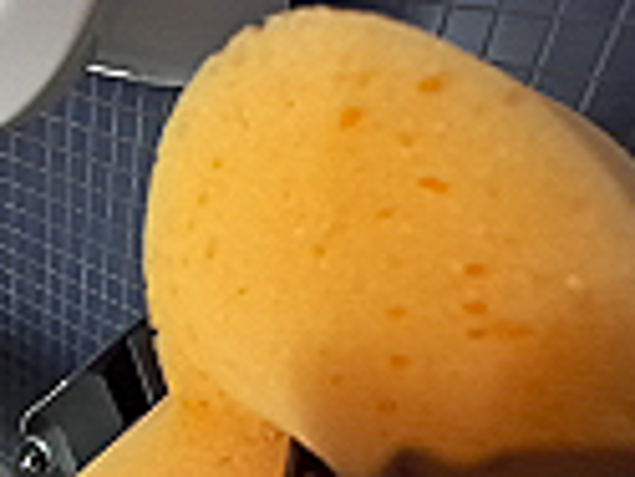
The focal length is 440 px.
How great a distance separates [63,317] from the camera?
860mm

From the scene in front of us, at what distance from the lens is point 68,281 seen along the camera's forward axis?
828mm

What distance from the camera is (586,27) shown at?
1.558ft

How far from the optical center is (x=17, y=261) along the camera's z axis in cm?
87.1

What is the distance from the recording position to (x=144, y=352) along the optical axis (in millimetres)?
492

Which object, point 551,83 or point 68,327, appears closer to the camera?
point 551,83

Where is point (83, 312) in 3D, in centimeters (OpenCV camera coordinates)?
(-46.5, 14.7, 83.5)

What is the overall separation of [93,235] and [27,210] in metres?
0.177

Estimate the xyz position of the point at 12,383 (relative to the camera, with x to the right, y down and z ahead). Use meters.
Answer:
(-0.739, 0.352, 0.993)

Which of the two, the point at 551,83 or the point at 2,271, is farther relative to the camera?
the point at 2,271

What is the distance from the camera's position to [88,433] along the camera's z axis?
0.491m

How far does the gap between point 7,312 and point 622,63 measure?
1.147 metres

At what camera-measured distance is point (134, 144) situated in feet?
2.276

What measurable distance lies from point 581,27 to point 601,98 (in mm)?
74

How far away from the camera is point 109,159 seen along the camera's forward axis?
2.359 ft

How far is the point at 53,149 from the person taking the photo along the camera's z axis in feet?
2.486

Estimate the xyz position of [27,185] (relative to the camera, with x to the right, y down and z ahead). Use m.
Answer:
(-0.562, -0.104, 0.803)

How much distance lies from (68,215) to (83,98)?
0.722 feet

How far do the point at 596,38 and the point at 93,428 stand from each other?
2.232 feet

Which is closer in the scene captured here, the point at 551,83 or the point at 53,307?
the point at 551,83

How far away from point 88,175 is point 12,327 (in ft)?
1.543
